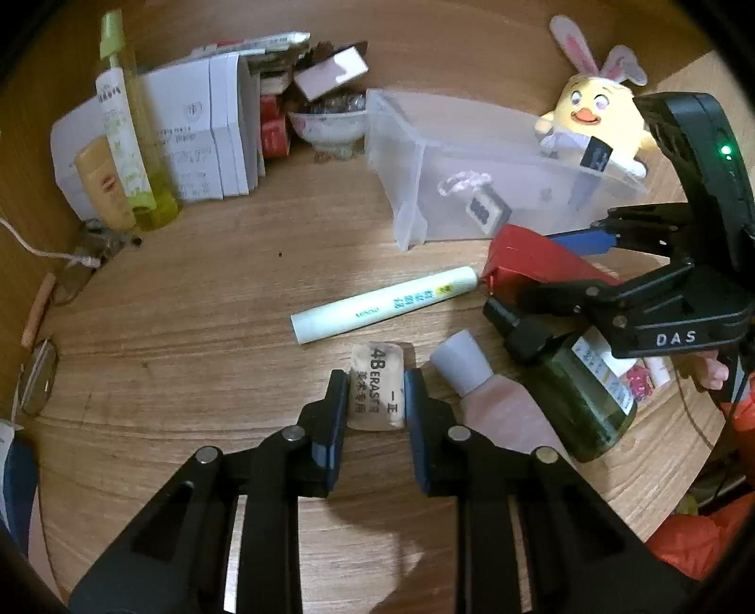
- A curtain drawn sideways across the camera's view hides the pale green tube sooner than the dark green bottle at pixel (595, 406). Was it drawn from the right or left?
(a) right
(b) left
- (b) left
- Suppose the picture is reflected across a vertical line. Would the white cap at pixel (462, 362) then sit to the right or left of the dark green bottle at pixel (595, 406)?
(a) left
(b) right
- (b) right
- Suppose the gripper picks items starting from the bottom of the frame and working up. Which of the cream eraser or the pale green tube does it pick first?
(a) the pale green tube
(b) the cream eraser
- (b) the cream eraser
